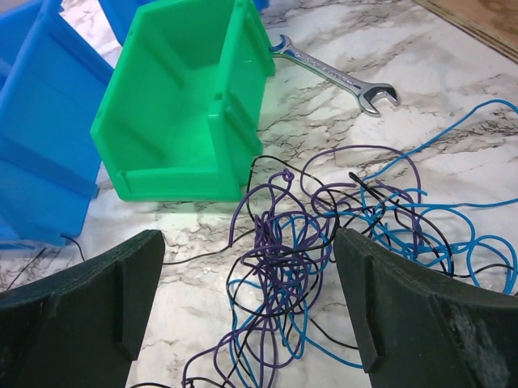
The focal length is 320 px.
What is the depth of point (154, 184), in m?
0.264
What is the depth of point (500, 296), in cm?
7.1
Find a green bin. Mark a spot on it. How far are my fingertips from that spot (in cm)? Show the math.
Where the fingertips would meet: at (248, 237), depth ≈ 14.9 cm
Green bin: at (175, 125), depth ≈ 33.2 cm
Forward = object depth − fingertip depth = 33.2 − 14.9 = 18.3 cm
Right of the fingertips ≈ -8.4 cm
Down from the fingertips ≈ -9.3 cm
Distance = √(forward² + right² + down²) = √(18.3² + (-8.4)² + (-9.3)²) = 22.2 cm
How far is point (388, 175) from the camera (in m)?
0.235
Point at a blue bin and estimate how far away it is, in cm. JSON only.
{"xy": [54, 77], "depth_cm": 30.6}
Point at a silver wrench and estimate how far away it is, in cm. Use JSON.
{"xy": [367, 93], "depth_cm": 26.3}
